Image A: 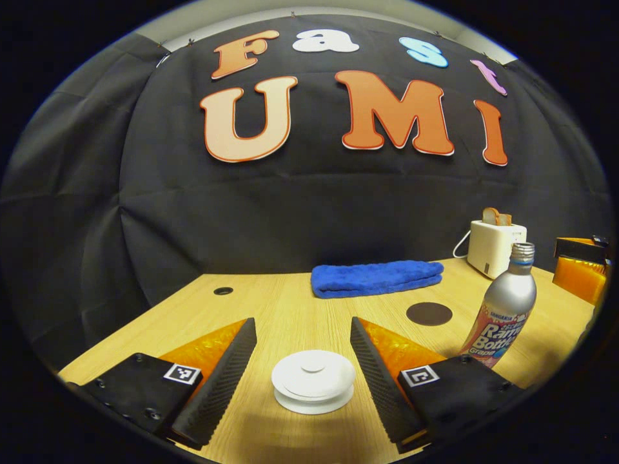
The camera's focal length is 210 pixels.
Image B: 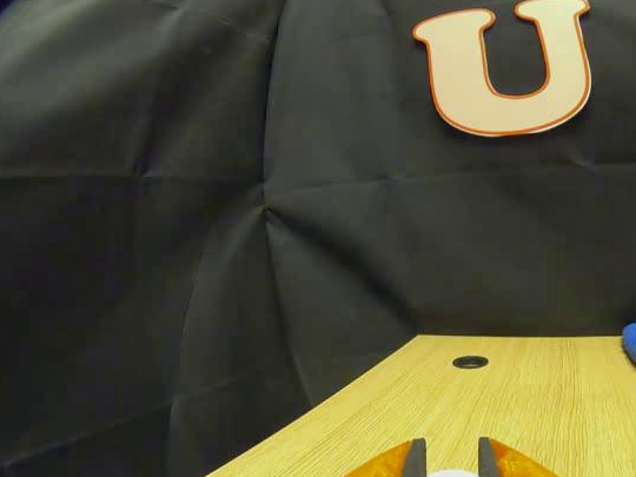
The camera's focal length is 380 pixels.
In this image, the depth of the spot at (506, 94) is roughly 21.6 inches.
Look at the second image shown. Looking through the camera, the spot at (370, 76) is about 27.3 inches away.
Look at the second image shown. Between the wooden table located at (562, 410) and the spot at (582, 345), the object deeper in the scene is the spot at (582, 345).
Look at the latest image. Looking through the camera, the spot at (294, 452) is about 12.3 inches away.
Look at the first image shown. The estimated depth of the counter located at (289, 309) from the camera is 17.0 inches.
